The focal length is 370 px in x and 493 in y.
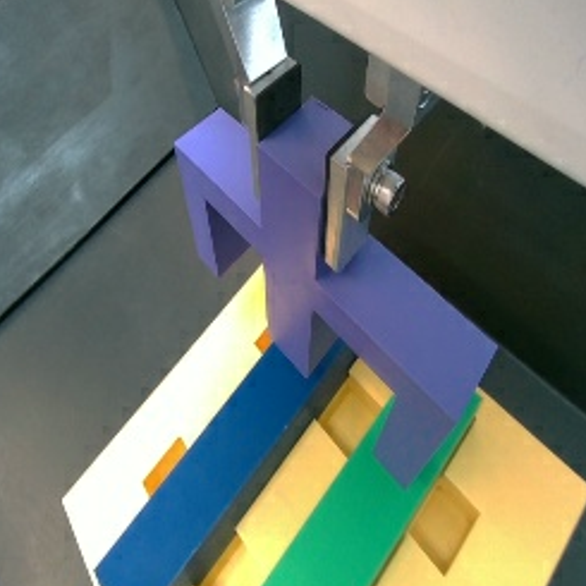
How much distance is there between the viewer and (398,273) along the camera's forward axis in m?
0.148

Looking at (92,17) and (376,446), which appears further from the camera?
(92,17)

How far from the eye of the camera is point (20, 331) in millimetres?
391

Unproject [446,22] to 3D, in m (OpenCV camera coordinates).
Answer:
(0.028, -0.037, 0.067)

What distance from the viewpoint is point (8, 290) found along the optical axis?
1.310 feet

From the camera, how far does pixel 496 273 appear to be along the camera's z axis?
0.276m

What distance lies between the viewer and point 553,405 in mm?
269

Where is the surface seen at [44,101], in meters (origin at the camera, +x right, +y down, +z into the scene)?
(-0.280, -0.162, 0.411)

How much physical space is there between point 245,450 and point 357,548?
0.072 meters

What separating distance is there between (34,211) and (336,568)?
418 mm

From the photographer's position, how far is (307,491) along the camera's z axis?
0.735 feet

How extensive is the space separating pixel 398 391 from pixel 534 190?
0.538ft

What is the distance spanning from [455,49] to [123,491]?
263 mm

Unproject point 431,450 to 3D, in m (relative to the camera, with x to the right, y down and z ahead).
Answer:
(0.054, 0.046, 0.145)

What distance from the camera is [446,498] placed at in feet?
0.754

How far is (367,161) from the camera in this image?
0.349ft

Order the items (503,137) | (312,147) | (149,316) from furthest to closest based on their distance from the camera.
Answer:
(149,316)
(503,137)
(312,147)

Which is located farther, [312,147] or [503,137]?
[503,137]

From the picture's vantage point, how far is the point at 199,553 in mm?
202

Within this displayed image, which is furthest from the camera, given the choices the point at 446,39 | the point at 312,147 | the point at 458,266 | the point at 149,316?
the point at 149,316

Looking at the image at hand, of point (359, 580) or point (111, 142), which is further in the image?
point (111, 142)

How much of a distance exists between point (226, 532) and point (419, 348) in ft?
0.484

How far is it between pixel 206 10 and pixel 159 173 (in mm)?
150
